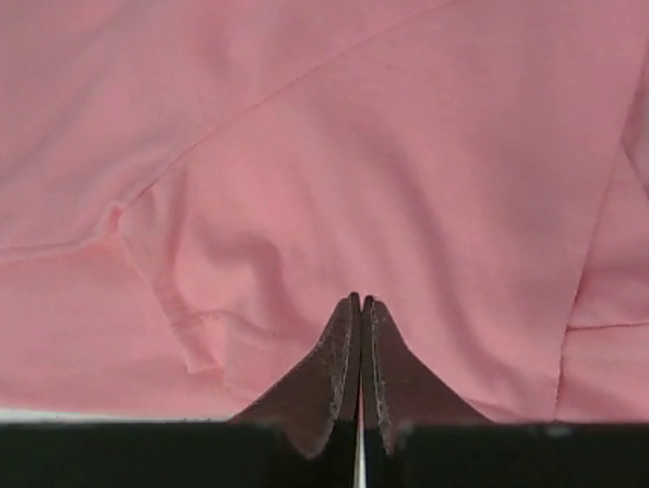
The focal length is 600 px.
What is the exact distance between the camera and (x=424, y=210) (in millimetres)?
216

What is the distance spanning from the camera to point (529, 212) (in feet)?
0.664

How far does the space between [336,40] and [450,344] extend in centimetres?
12.1

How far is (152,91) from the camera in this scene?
24.0cm

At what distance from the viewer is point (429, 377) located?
0.311 ft

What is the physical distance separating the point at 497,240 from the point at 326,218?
66 millimetres

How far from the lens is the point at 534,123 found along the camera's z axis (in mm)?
195

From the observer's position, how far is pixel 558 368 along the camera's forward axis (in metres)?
0.211

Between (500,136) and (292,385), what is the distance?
13.8cm

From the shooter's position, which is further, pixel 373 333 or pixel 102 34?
pixel 102 34

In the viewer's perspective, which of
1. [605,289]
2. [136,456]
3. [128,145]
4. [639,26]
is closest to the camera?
[136,456]

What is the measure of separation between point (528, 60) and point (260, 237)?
0.122m

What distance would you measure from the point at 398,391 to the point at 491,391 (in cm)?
14.7

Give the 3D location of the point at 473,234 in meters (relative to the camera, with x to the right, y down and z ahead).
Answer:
(0.054, -0.003, 0.212)

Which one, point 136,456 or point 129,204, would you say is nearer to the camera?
point 136,456

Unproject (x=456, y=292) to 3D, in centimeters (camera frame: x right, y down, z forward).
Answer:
(4.9, 1.8, 21.9)

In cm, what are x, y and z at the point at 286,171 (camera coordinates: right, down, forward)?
(-1.4, -2.8, 23.2)

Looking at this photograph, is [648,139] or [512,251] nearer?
[648,139]

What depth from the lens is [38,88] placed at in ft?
0.856

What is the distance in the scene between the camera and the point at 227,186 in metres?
0.243

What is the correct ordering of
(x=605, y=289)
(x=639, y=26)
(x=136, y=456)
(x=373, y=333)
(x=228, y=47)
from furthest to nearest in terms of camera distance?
(x=228, y=47) > (x=605, y=289) > (x=639, y=26) > (x=373, y=333) > (x=136, y=456)

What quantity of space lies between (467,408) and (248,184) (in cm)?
17.1

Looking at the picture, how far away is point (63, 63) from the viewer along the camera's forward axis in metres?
0.254
